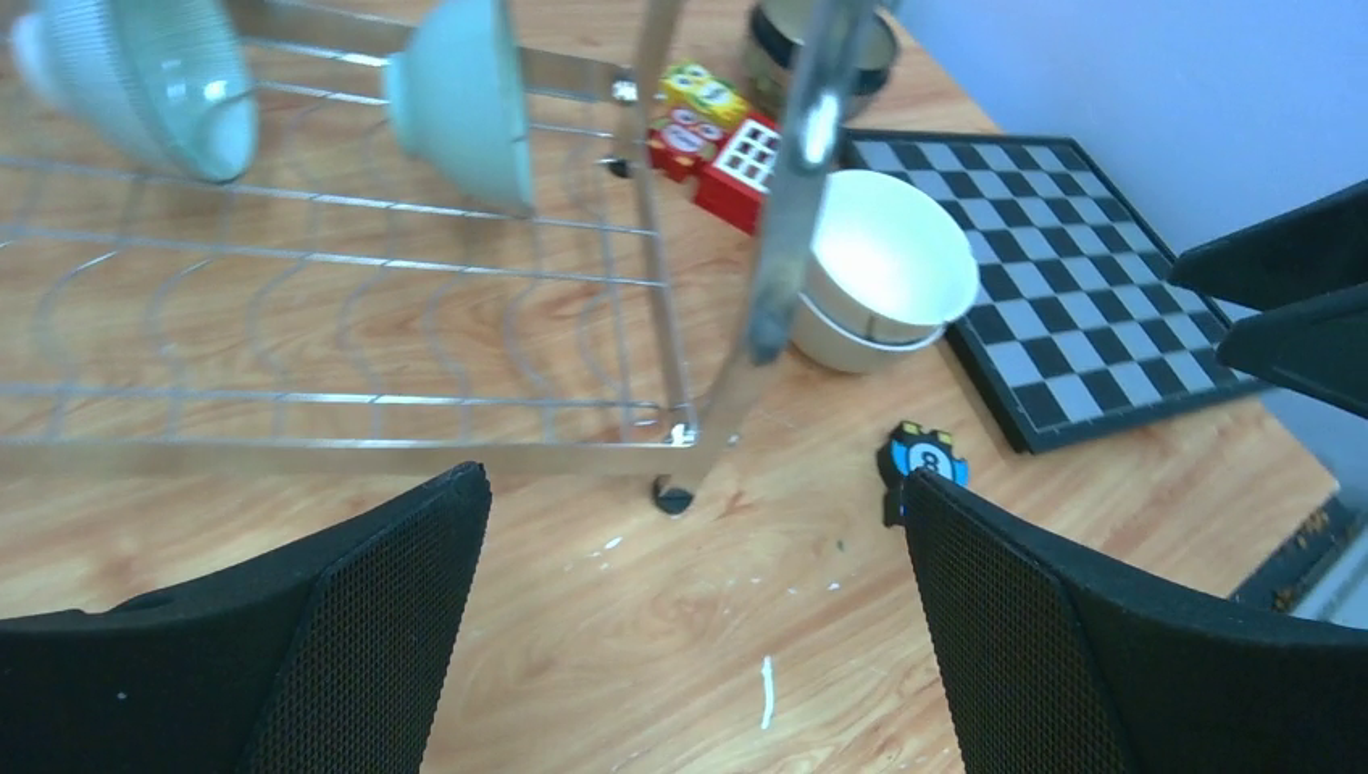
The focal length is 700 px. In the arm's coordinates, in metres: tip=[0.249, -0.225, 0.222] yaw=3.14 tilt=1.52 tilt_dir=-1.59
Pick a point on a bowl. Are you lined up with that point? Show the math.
Bowl: at (454, 76)
Where the gripper would land if it went straight down: (564, 702)
Offset right in the picture ≈ -0.101 m
Offset up in the picture ≈ 0.241 m
Picture right, in the arm's axes = (cos(yaw), sin(yaw)) = (cos(3.14), sin(3.14)) = (-1.000, 0.002)
Picture up, in the arm's axes = (-sin(yaw), cos(yaw)) = (-0.002, -1.000)
Move = offset right · picture right + offset up · picture up = -0.101 · (-1.000, 0.002) + 0.241 · (-0.002, -1.000) = (0.101, -0.241) m
Goal = tip + move = (0.249, -0.225) + (0.101, -0.241) = (0.350, -0.466) m
Length of the move = √(0.101² + (-0.241)²) = 0.261 m
Lined up (within 0.02 m)? 0.261 ≥ 0.02, so no
